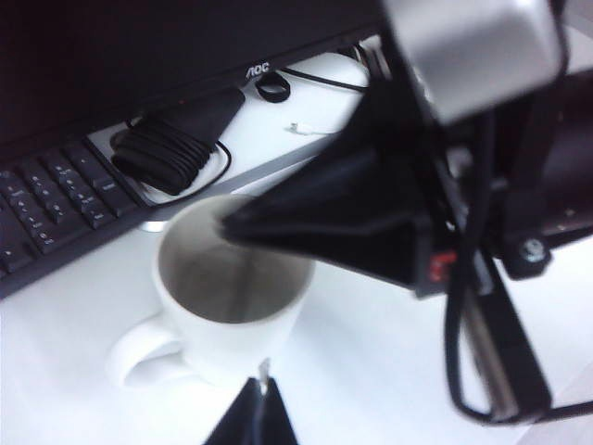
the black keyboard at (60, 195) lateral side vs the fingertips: Left
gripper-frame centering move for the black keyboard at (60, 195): 18.9 cm to the left and 6.5 cm down
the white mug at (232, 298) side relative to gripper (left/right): Left
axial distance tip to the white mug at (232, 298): 15.8 cm
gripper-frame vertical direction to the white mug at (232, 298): Down
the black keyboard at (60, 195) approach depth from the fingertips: 24.2 cm
